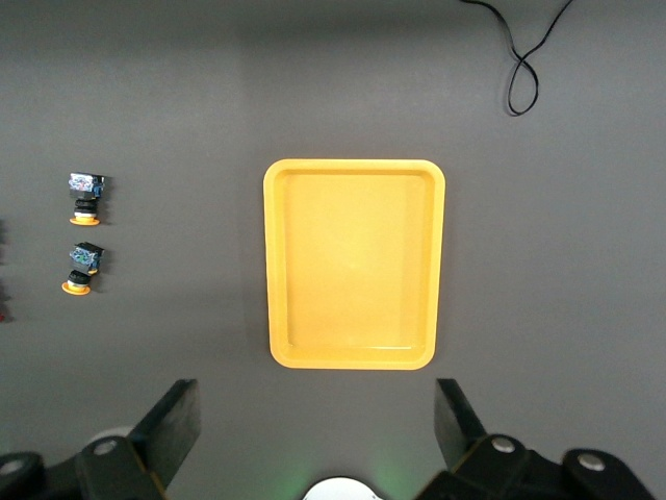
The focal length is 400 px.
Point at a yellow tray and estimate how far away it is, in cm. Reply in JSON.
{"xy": [354, 261], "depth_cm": 64.3}
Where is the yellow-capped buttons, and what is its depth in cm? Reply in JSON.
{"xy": [83, 199], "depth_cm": 61.2}
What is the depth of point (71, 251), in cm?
65.7
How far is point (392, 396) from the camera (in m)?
0.698
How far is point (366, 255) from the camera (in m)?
0.640
